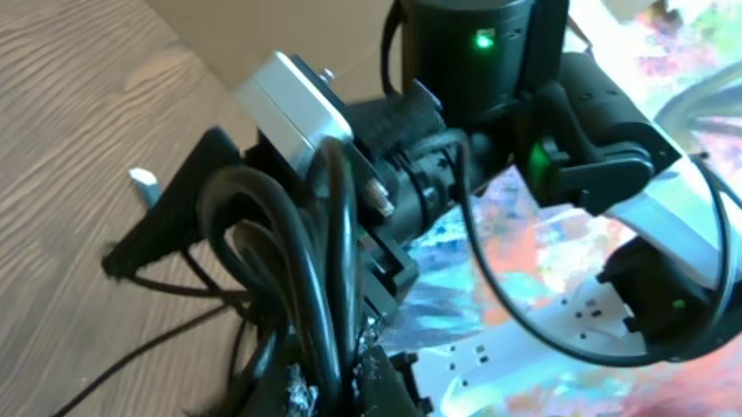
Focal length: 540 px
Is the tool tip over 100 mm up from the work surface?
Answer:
Yes.
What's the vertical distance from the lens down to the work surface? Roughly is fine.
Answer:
It's 379 mm up.
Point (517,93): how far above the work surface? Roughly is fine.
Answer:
It's 384 mm up.
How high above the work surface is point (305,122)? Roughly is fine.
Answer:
It's 323 mm up.
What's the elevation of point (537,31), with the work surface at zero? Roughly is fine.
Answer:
It's 406 mm up.
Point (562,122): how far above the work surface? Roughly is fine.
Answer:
Its height is 394 mm.
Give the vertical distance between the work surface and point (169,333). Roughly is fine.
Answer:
Its height is 0 mm.
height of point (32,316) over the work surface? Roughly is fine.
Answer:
It's 0 mm up.
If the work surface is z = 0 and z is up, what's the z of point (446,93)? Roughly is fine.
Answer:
Its height is 358 mm.
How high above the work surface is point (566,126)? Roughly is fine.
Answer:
Its height is 395 mm.
